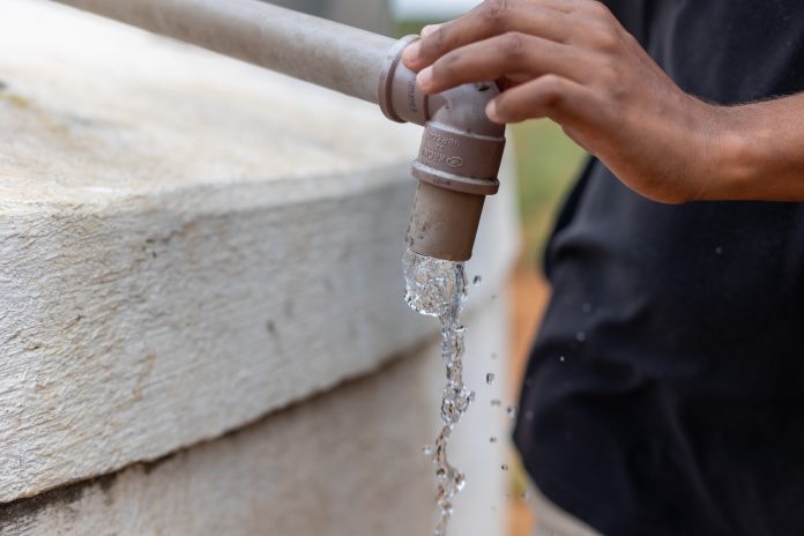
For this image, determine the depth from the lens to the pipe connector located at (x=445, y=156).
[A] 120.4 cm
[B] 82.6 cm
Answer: B
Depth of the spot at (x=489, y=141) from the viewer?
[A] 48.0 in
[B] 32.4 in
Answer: B
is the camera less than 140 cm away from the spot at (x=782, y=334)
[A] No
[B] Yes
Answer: B
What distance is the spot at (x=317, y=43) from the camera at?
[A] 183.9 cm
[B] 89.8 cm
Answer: B
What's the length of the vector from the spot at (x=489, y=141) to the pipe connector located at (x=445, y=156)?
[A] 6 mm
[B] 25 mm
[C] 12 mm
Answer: B
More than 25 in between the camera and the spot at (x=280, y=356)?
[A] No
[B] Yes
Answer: B
